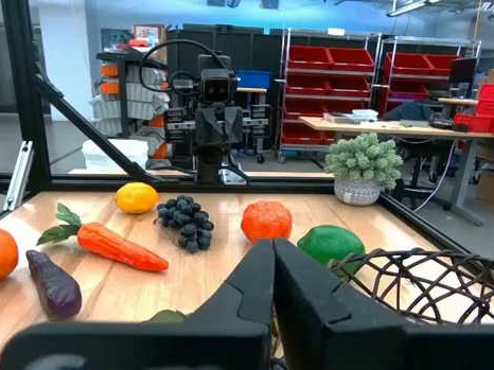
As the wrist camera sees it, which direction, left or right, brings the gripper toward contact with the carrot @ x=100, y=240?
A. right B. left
B

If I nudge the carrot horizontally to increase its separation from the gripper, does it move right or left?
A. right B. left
B

